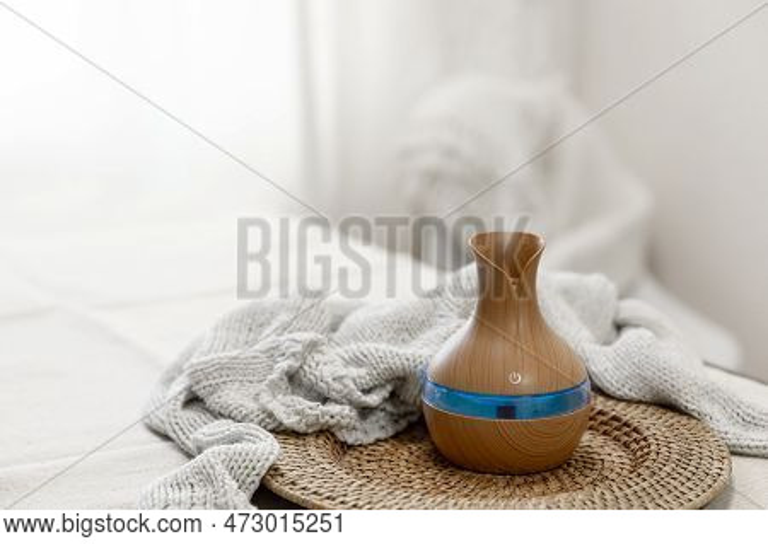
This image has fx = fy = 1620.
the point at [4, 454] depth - 107.8 centimetres
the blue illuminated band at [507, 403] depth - 96.4 centimetres
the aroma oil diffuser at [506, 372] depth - 97.0 centimetres
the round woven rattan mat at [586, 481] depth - 98.0 centimetres
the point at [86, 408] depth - 116.6 centimetres
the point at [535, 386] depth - 96.8 centimetres
